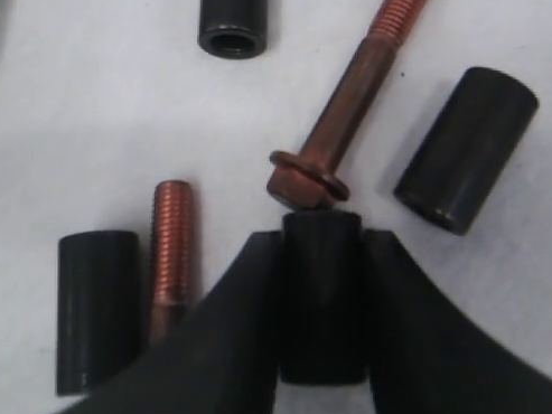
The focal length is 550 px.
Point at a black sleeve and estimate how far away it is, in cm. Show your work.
Location: (321, 313)
Opposite edges: (323, 210), (323, 385)
Size in the image = 385 - 210 = 175 px
Real size: about 3.2 cm
Depth = focal length * real size / size in the image = 550 * 3.2 / 175 = 10.1 cm
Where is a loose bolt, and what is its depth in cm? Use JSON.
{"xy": [351, 96], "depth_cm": 12.4}
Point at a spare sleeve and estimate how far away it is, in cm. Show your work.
Location: (466, 148)
Opposite edges: (425, 218), (509, 76)
Size in the image = sqrt((509 - 425)^2 + (218 - 76)^2) = 165 px
Real size: about 3.4 cm
Depth = focal length * real size / size in the image = 550 * 3.4 / 165 = 11.3 cm
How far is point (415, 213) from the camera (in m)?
0.125
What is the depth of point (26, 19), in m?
0.160
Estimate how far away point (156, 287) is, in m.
0.123
